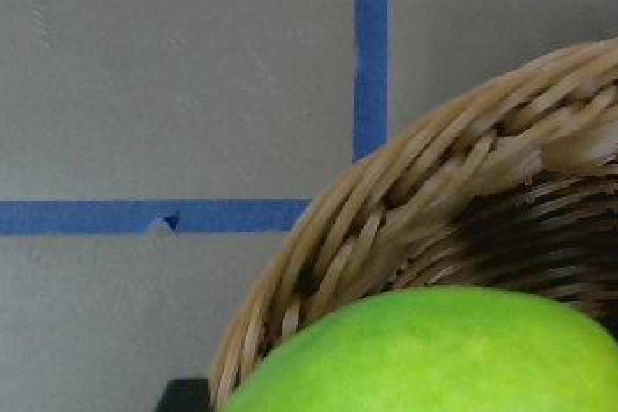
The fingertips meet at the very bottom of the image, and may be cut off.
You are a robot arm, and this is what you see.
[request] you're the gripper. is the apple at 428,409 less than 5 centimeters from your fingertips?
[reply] yes
